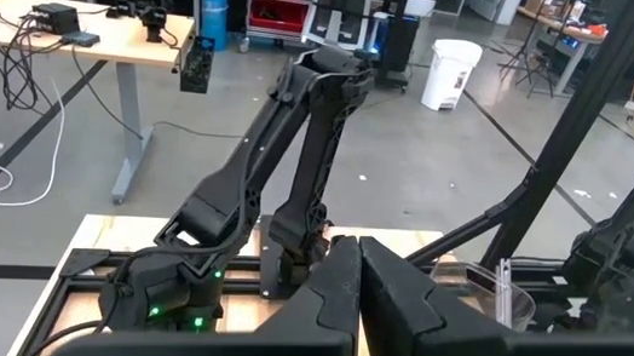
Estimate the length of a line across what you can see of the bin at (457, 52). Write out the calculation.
True size ≈ 64.9 cm
Edge pixels: (445, 108), (459, 40)
Size in pixels = sqrt((459 - 445)^2 + (108 - 40)^2) = 69 px
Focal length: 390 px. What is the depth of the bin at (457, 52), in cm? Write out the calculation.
Distance from the camera = focal length * true size / size in pixels = 390 * 64.9 / 69 = 366.8 cm
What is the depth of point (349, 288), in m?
0.074
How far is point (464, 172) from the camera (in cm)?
291.4
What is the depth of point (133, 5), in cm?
163.3
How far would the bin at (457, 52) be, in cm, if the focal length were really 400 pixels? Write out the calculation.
Distance from the camera = focal length * true size / size in pixels = 400 * 64.9 / 69 = 376.2 cm
